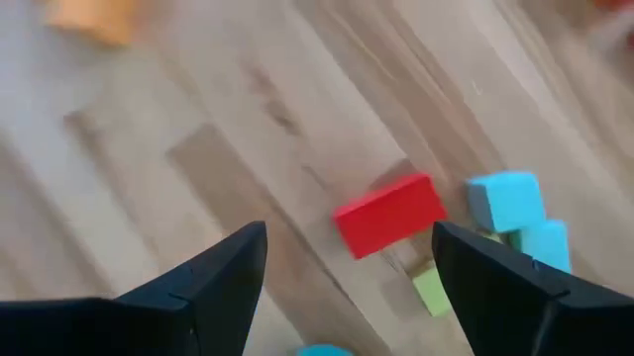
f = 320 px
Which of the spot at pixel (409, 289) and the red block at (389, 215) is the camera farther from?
spot at pixel (409, 289)
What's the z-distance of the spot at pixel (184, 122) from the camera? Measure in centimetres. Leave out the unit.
21.3
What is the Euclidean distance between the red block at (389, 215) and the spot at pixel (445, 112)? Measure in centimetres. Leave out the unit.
7.8
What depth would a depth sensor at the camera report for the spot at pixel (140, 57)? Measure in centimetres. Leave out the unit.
21.3
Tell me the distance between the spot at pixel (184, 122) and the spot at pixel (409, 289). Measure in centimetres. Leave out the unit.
18.5
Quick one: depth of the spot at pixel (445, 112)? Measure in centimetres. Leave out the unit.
20.4
